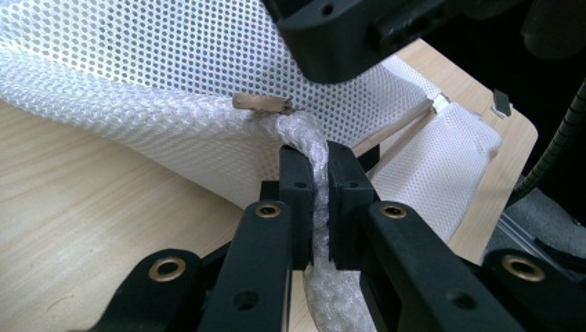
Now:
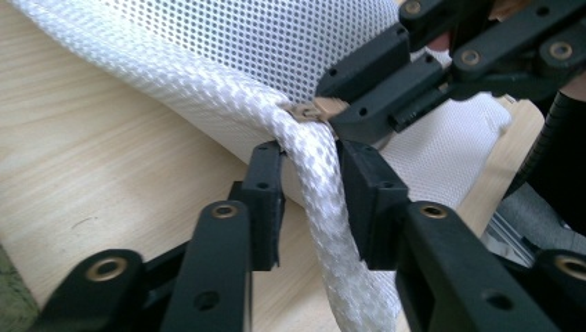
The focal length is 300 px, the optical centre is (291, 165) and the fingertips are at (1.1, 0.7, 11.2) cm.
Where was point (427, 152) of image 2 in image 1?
[413, 186]
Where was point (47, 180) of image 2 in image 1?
[21, 261]
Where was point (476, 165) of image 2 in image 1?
[465, 195]
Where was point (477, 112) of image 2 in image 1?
[465, 137]
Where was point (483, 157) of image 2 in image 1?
[472, 184]
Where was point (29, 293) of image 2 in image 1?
out of view
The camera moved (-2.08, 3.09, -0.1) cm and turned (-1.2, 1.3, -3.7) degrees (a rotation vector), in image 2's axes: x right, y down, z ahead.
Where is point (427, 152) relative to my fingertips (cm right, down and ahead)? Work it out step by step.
Same point in image 1: (413, 186)
Lens distortion: small
Corrected for the turn = (413, 186) rotated by (1.2, -1.3, 3.7) degrees = (404, 187)
Disparity in y = 187 - 152 = 35 px
Pixels from centre = 187 - 165 = 22 px
Depth = (focal length × move down - pixels from centre × move ahead) / disparity = (300 × 3.09 - 22 × (-0.1)) / 35 = (927 - (-2.2)) / 35 = 929.2 / 35 = 26.5 cm
Right of the camera = (x - centre x) × depth / focal length = (427 - 291) × 26.5 / 300 = 12.0 cm
Down from the camera = (y - centre y) × depth / focal length = (152 - 165) × 26.5 / 300 = -1.1 cm
Offset = (right, down, depth) - fingertips = (12.0, -1.1, 26.5) - (1.1, 0.7, 11.2) = (10.9, -1.8, 15.3) cm
Is that point where the fingertips would close? no
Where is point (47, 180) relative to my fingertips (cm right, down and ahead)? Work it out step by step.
Same point in image 1: (21, 261)
Lens distortion: small
Corrected for the turn = (21, 261) rotated by (1.2, -1.3, 3.7) degrees = (5, 238)
Disparity in y = 238 - 180 = 58 px
Pixels from centre = 238 - 165 = 73 px
Depth = (focal length × move down - pixels from centre × move ahead) / disparity = (300 × 3.09 - 73 × (-0.1)) / 58 = (927 - (-7.3)) / 58 = 934.3 / 58 = 16.1 cm
Right of the camera = (x - centre x) × depth / focal length = (47 - 291) × 16.1 / 300 = -13.1 cm
Down from the camera = (y - centre y) × depth / focal length = (180 - 165) × 16.1 / 300 = 0.8 cm
Offset = (right, down, depth) - fingertips = (-13.1, 0.8, 16.1) - (1.1, 0.7, 11.2) = (-14.2, 0.1, 4.9) cm
Is that point where the fingertips would close? no
